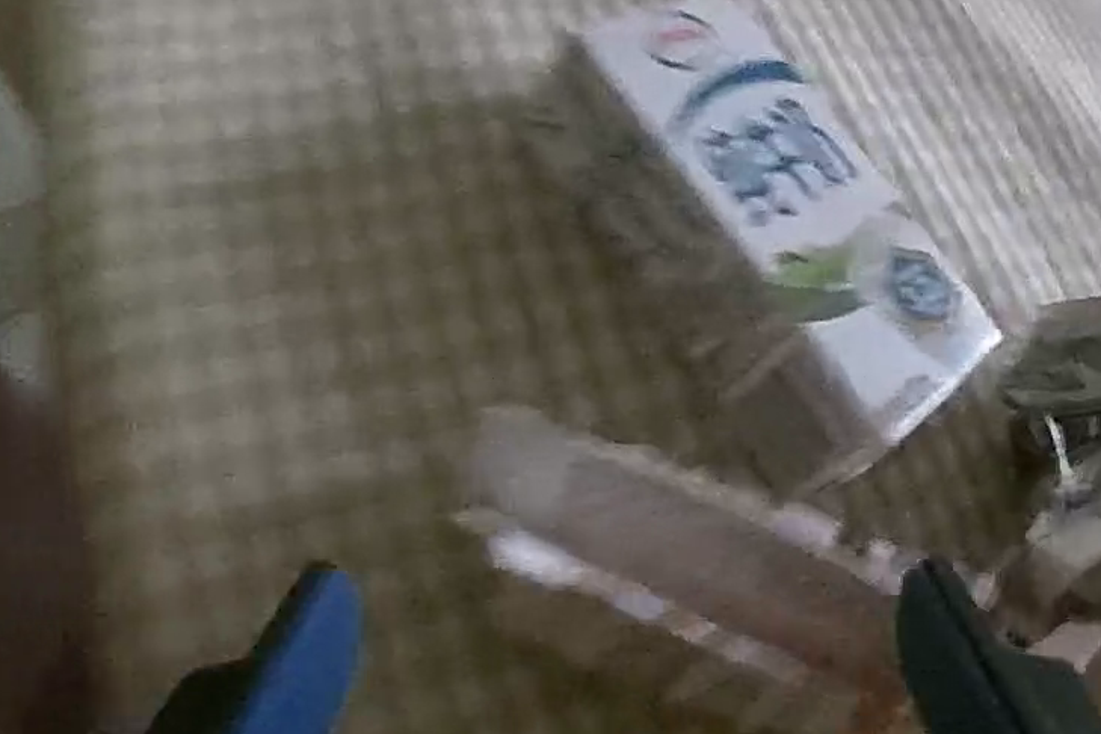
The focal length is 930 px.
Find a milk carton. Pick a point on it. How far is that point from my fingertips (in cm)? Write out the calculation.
Where the fingertips would meet: at (629, 580), depth ≈ 13.1 cm
Milk carton: at (819, 310), depth ≈ 18.3 cm
Forward = object depth - fingertip depth = 18.3 - 13.1 = 5.2 cm
Right of the fingertips ≈ 3.8 cm
Down from the fingertips ≈ -4.0 cm
Straight-line distance = √(forward² + right² + down²) = √(5.2² + 3.8² + (-4.0)²) = 7.6 cm
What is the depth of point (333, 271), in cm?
19.2
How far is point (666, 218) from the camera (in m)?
0.195
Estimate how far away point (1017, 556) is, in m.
0.204
